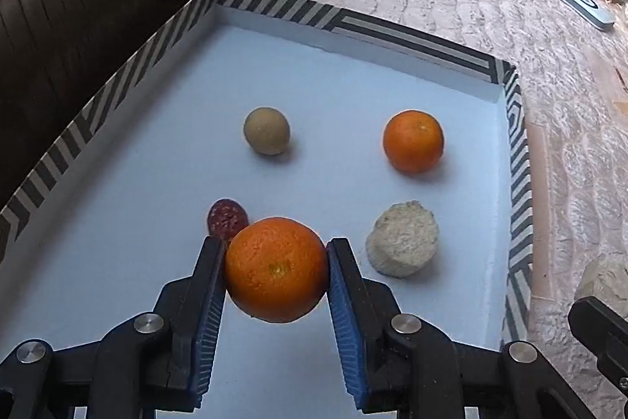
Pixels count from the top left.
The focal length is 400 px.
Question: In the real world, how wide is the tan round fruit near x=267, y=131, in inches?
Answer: 1.0 inches

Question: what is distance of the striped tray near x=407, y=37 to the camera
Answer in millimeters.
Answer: 245 millimeters

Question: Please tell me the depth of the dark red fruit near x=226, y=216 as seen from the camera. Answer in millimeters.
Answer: 172 millimeters

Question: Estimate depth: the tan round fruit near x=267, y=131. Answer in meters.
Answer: 0.201 meters

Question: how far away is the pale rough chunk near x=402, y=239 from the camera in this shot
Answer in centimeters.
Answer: 16.6 centimeters

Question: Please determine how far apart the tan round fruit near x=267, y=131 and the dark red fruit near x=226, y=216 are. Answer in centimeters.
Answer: 5.2 centimeters

